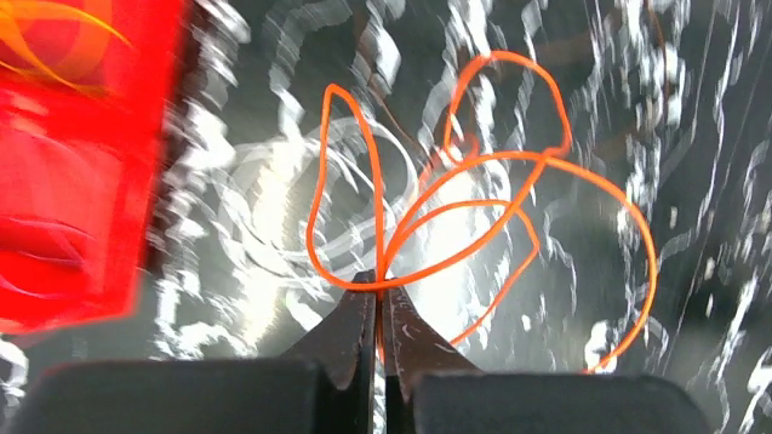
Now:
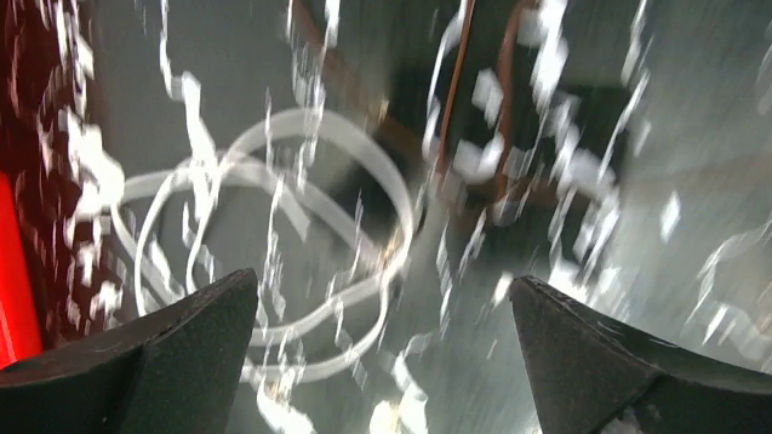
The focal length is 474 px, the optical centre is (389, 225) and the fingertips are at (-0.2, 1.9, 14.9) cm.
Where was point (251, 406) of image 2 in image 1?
[281, 307]
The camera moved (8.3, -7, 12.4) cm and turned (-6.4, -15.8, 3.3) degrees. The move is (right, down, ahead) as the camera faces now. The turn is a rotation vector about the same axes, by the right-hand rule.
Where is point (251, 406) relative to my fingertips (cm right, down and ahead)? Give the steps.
Same point in image 1: (281, 307)
Lens distortion: small
Corrected for the turn = (281, 307) rotated by (6.4, 15.8, -3.3) degrees = (417, 254)
Shift in x = 417 - 251 = 166 px
Pixels from centre = 417 - 389 = 28 px
Depth = (focal length · move right - pixels from centre · move ahead) / shift = (474 · 8.3 - 28 · 12.4) / 166 = (3934.2 - 347.2) / 166 = 3587 / 166 = 21.6 cm
Right of the camera = (x - centre x) · depth / focal length = (251 - 389) · 21.6 / 474 = -6.3 cm
Down from the camera = (y - centre y) · depth / focal length = (406 - 225) · 21.6 / 474 = 8.2 cm
From the fingertips = (right, down, depth) - fingertips = (-6.3, 8.2, 21.6) - (-0.2, 1.9, 14.9) = (-6.1, 6.3, 6.7) cm
Is that point where the fingertips would close? no
